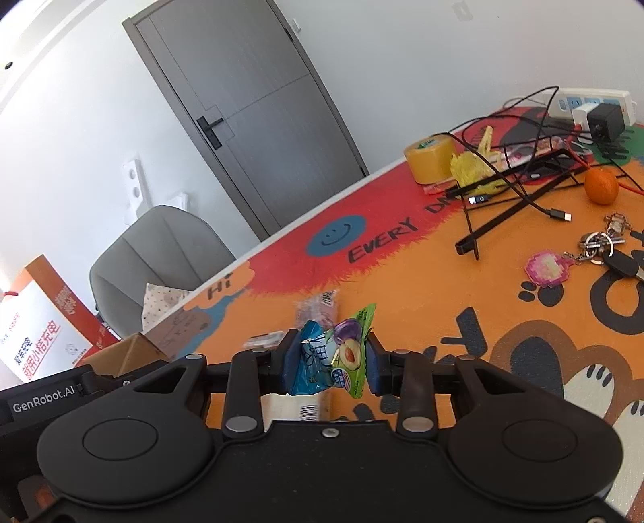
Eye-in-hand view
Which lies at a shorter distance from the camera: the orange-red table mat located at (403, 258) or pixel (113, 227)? I'd say the orange-red table mat located at (403, 258).
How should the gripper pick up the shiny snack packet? Squeeze it gently so the wrapper doesn't burst and the contents aren't crushed.
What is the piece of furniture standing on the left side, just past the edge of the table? It is a grey chair with a rounded back.
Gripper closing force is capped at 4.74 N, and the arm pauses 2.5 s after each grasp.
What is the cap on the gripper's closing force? 4.74 N
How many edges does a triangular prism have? Nine edges
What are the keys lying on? A colourful cartoon-printed table mat.
